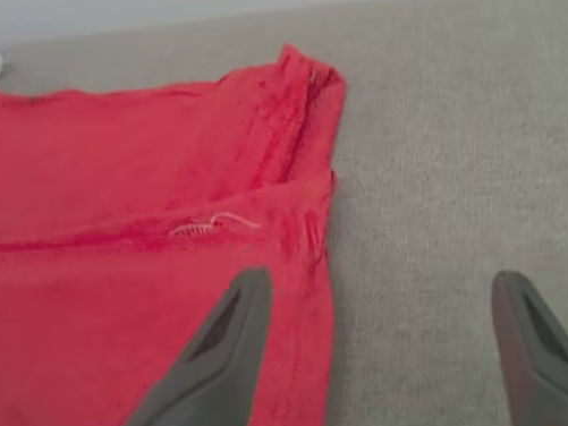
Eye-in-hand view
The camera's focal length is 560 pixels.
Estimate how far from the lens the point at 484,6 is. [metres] It's about 0.331 meters away.
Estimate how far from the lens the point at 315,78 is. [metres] It's about 0.297 meters away.
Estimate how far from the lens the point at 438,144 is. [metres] It's about 0.265 meters away.
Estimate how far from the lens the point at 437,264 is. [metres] It's about 0.229 meters away.
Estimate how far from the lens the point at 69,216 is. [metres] It's about 0.305 meters away.
